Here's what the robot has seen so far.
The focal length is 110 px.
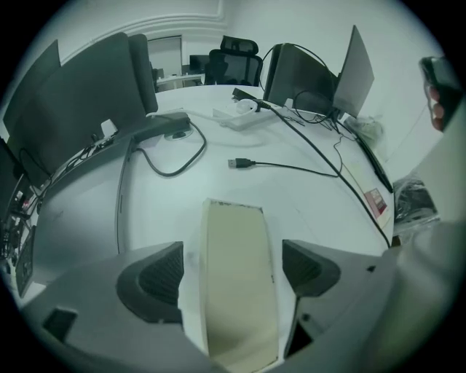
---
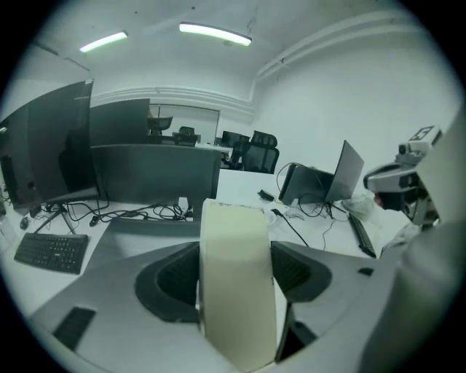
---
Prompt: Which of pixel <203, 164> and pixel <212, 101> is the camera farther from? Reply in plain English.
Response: Ranking pixel <203, 164> and pixel <212, 101> by depth, the farther comes out as pixel <212, 101>.

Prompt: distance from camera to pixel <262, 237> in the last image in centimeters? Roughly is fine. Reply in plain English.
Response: The picture puts pixel <262, 237> in the last image at a depth of 9 centimetres.

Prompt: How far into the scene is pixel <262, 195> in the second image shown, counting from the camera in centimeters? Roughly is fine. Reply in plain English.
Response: In camera coordinates, pixel <262, 195> in the second image shown has a depth of 66 centimetres.

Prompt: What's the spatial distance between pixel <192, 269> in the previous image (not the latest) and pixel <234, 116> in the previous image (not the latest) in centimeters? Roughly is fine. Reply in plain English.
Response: A string stretched from pixel <192, 269> in the previous image (not the latest) to pixel <234, 116> in the previous image (not the latest) would measure 29 centimetres.

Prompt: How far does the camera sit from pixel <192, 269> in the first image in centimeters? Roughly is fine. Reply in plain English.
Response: Seen from the camera, pixel <192, 269> in the first image lies at a depth of 9 centimetres.

